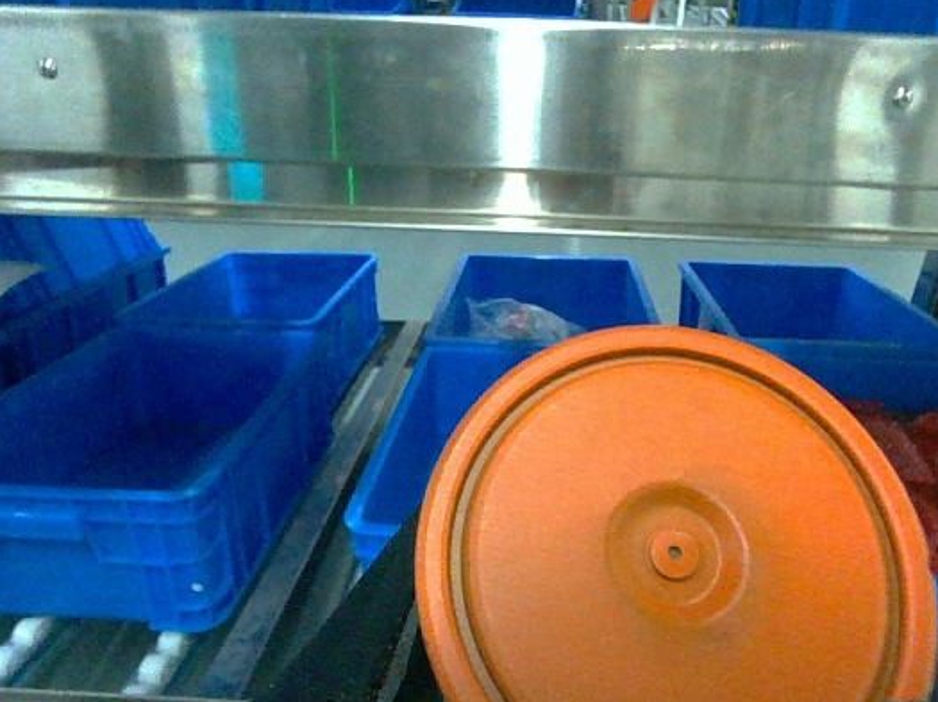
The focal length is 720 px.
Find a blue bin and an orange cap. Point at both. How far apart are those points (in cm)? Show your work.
Blue bin: at (451, 377), depth ≈ 99.0 cm
Orange cap: at (674, 563), depth ≈ 6.6 cm
Gap in the image plane ≈ 11.8 cm
Depth gap = 99.0 - 6.6 = 92.4 cm
Distance = sqrt(gap in the image plane^2 + depth gap^2) = sqrt(11.8^2 + 92.4^2) = 93.2 cm
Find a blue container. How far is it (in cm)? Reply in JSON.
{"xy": [174, 509], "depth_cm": 63.5}
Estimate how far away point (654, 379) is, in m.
0.068
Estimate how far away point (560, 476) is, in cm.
6.7
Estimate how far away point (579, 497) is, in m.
0.067
